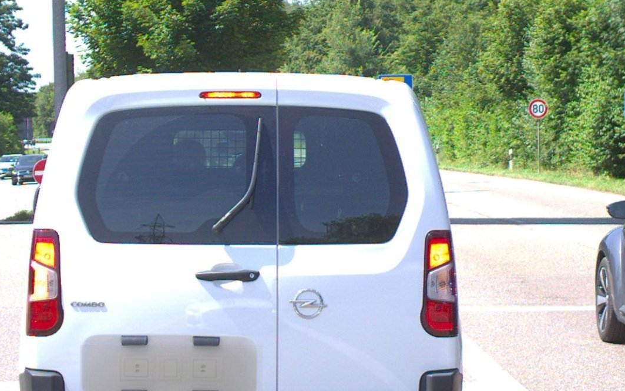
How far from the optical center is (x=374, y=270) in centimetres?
774

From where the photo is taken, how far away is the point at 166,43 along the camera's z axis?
48.0m

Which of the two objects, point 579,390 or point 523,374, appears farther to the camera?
point 523,374

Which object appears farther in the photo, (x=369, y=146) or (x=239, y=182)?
(x=239, y=182)

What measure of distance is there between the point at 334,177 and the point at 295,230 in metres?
1.59

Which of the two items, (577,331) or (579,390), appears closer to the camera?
(579,390)

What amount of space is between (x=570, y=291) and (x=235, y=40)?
29.1m

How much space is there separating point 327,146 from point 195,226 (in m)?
1.66

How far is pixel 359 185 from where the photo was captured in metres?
7.73

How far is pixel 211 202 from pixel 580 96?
219 ft

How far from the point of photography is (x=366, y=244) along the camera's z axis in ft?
25.5

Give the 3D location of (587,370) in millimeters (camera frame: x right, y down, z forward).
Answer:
(1889, 1188, 13848)

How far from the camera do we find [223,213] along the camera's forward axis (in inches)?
366

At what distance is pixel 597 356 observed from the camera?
1457cm

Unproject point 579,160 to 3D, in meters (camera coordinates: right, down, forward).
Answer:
(10.07, -1.32, 76.14)

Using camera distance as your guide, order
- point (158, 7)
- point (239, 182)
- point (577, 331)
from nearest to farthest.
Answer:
point (239, 182), point (577, 331), point (158, 7)

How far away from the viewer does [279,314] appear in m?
7.64

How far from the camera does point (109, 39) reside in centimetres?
5093

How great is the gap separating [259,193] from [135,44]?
40.8 meters

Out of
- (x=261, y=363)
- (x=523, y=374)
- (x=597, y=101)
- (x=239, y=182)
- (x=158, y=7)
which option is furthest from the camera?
(x=597, y=101)

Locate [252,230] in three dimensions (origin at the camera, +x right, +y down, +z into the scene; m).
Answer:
(-0.23, 0.13, 7.74)

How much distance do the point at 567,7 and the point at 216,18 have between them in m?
26.2

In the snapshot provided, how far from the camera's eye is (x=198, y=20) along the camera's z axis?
162 feet
